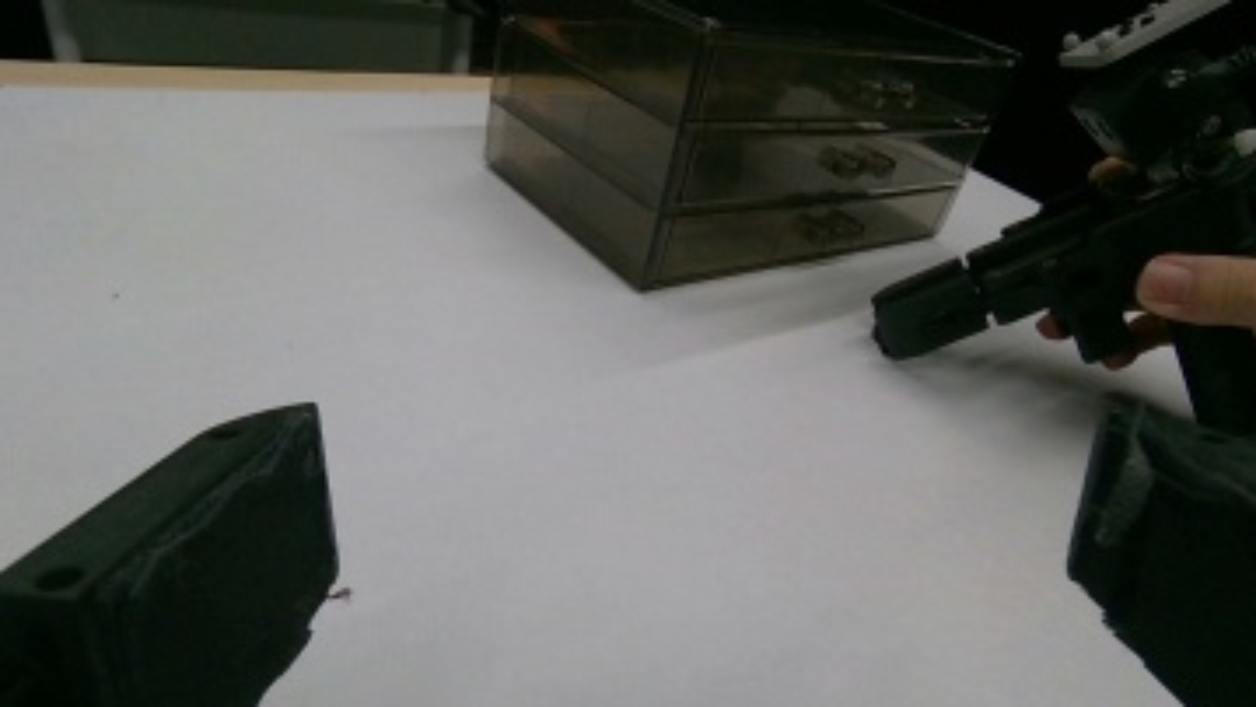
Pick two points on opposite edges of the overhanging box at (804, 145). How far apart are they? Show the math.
True size ≈ 26.3 cm
Endpoints: (488, 145), (977, 145)
Size in pixels = 977 - 488 = 489 px
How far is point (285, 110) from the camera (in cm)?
38.3
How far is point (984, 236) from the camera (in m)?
0.485
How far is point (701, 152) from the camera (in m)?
0.291
